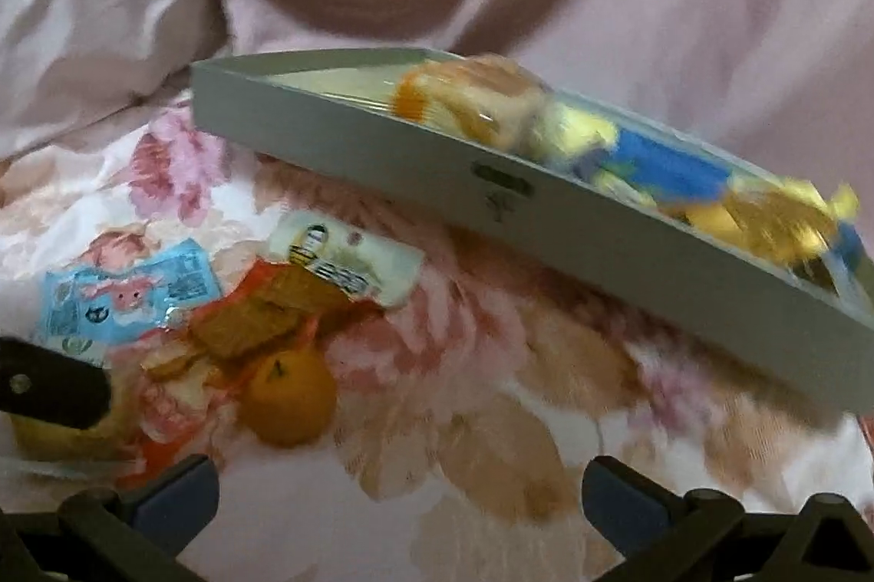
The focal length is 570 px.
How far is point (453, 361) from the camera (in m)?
0.245
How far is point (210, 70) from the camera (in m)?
0.253
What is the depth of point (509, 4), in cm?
45.7
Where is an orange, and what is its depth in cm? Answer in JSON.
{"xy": [289, 396], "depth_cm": 19.9}
